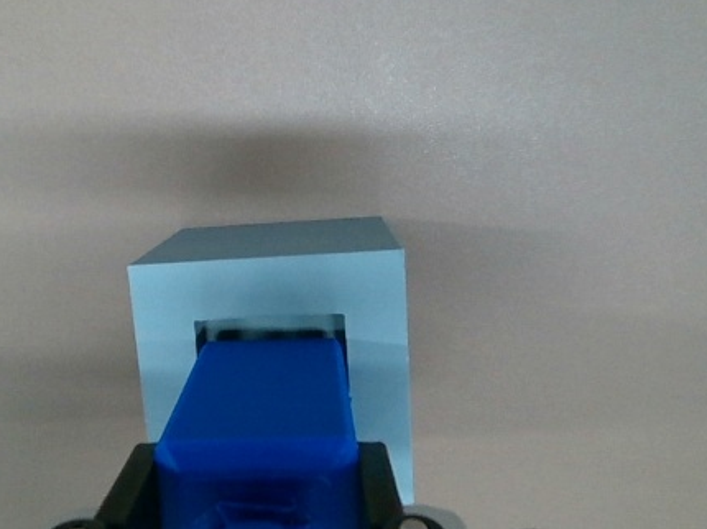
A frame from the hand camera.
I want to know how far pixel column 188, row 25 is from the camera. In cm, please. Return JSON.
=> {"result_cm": 26.1}
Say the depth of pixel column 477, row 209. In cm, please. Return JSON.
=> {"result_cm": 28.2}
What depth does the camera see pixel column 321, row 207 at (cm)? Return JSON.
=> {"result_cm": 27.9}
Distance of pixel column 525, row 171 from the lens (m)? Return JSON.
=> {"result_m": 0.281}
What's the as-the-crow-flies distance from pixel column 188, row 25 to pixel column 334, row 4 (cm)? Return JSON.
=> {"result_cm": 6.3}
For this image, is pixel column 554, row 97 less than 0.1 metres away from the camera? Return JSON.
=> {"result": false}
